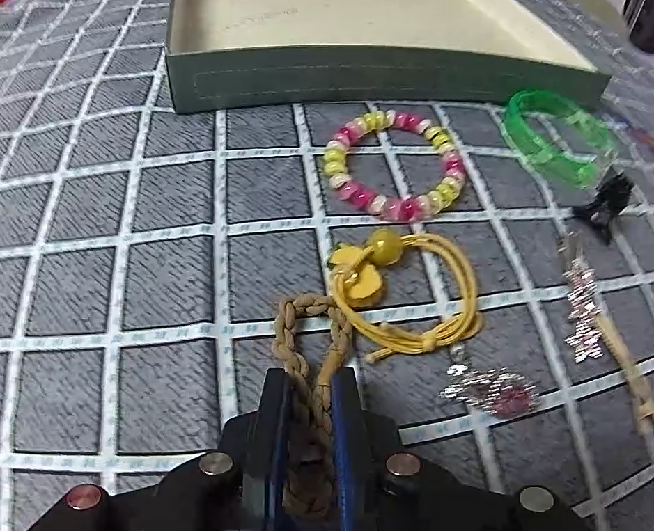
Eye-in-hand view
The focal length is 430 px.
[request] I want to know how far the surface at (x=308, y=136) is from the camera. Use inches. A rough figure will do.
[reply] Around 8 in.
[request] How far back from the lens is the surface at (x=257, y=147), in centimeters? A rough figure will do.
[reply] Depth: 19 cm.
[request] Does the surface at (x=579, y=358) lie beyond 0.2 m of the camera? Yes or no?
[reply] no
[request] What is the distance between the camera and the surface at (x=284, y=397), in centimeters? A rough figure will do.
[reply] Looks like 10 cm.
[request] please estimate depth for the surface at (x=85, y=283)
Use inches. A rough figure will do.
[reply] It's about 5 in away.
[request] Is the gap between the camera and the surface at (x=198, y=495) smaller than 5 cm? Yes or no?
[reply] no
